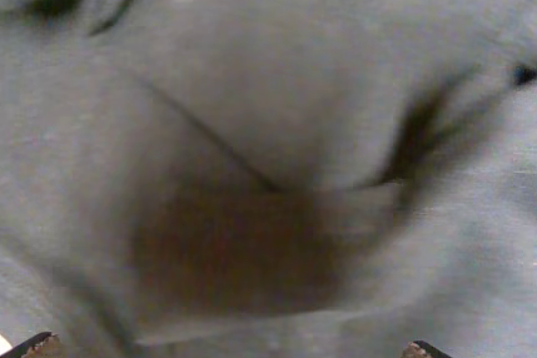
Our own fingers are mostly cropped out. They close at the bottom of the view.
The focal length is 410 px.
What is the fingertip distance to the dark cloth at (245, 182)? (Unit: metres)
0.065m
